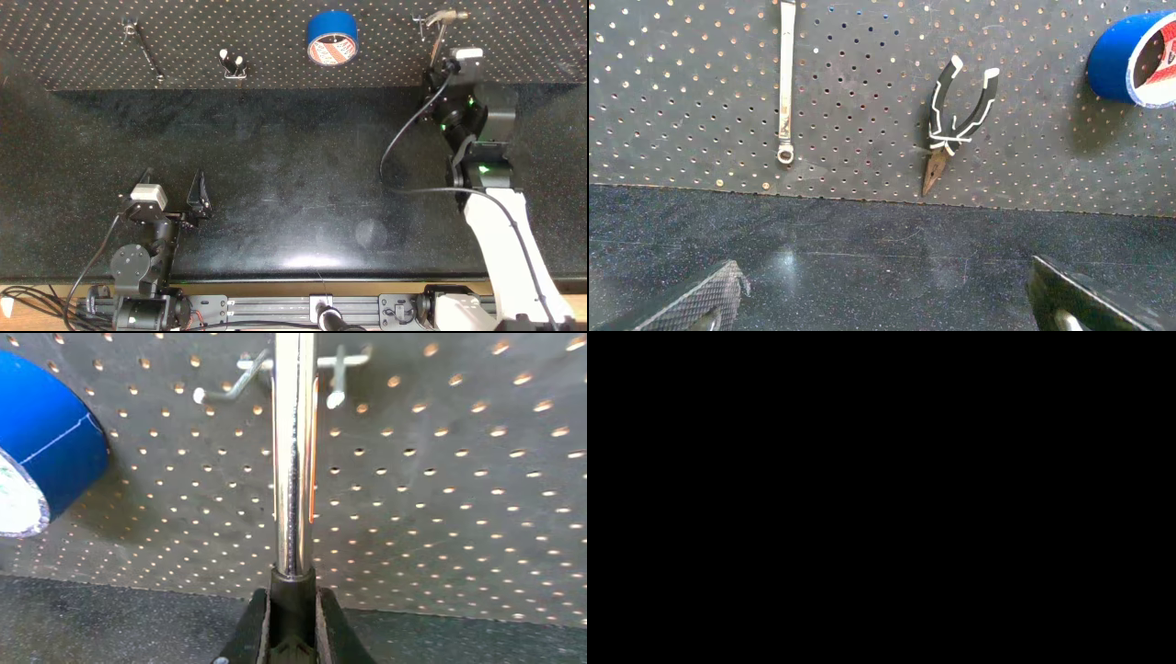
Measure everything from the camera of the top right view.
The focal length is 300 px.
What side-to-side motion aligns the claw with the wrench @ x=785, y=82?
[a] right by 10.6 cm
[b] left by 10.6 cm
[b]
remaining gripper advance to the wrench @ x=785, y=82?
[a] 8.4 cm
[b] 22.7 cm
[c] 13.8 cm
[b]
